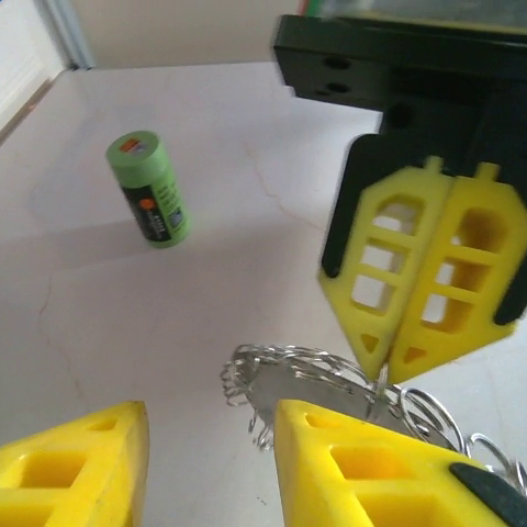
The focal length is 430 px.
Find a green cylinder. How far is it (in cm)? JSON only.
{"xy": [138, 159], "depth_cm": 36.0}
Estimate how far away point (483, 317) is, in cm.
10.7
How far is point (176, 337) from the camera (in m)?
0.37
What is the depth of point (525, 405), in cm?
28.2
